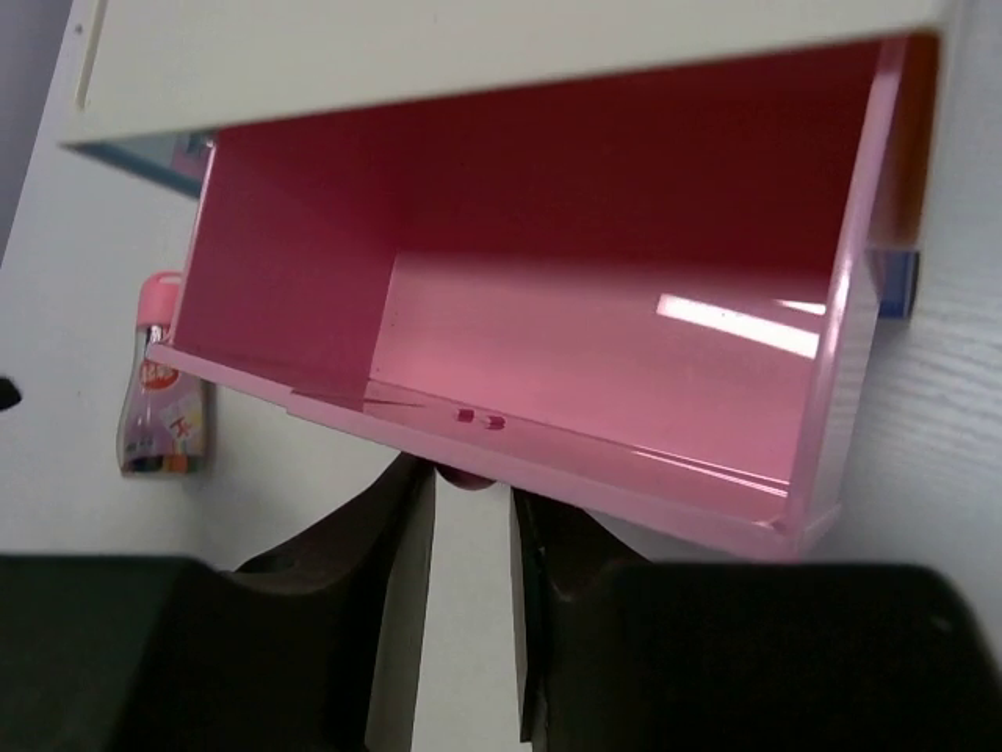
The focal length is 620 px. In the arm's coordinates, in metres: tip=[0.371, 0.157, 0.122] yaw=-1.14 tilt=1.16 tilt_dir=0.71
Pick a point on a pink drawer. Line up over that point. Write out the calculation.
Pink drawer: at (589, 293)
Where the gripper would land: (475, 453)
Offset right in the image ≈ 0.019 m
Offset up in the image ≈ 0.045 m
Image right, in the arm's axes = (cos(yaw), sin(yaw)) = (cos(-1.14), sin(-1.14)) = (0.418, -0.909)
Image up, in the arm's axes = (-sin(yaw), cos(yaw)) = (0.909, 0.418)
Move = offset right * image right + offset up * image up = 0.019 * (0.418, -0.909) + 0.045 * (0.909, 0.418) = (0.049, 0.002) m
New position = tip + move = (0.371, 0.157) + (0.049, 0.002) = (0.420, 0.159) m
Length of the move = sqrt(0.049^2 + 0.002^2) = 0.049 m
Already lined up (within 0.02 m)? 0.049 >= 0.02, so no
